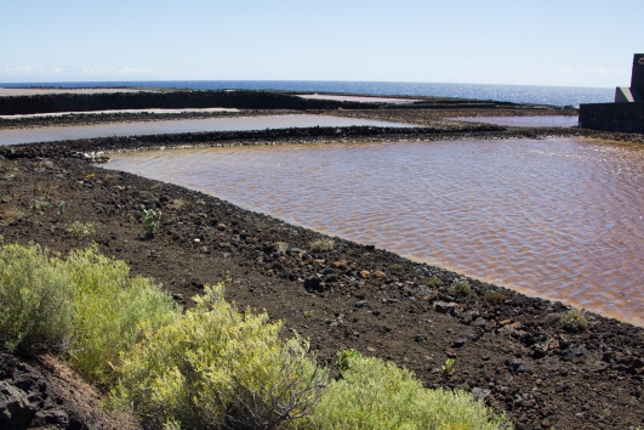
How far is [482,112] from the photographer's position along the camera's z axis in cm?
4559

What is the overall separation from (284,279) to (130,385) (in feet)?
13.6

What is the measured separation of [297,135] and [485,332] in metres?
21.7

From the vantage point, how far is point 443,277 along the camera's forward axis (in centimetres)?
805

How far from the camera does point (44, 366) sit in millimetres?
3985

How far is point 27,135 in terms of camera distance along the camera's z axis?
2519 centimetres

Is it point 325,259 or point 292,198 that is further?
point 292,198

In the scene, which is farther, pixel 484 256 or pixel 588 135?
pixel 588 135

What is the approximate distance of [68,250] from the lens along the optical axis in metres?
7.95

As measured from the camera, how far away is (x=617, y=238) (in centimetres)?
1084

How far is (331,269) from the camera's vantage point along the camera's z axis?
802cm

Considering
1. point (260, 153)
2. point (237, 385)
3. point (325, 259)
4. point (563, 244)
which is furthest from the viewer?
point (260, 153)

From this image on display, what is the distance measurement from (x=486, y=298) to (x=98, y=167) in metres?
14.1

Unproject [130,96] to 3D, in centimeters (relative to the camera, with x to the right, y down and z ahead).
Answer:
(-1404, -867, 4232)

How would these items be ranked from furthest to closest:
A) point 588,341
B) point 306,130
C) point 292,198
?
point 306,130, point 292,198, point 588,341

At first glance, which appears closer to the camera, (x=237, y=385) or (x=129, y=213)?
(x=237, y=385)

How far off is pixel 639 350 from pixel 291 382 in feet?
13.6

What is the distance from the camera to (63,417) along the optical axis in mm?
3363

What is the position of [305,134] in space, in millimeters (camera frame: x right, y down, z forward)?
(-805, -3835, 27397)

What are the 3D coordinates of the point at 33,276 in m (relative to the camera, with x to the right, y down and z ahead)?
(-2.16, 0.46, 4.32)

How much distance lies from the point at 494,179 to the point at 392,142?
9.72m

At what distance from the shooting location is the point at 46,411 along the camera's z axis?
338cm

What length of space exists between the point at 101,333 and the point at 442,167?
1692 cm
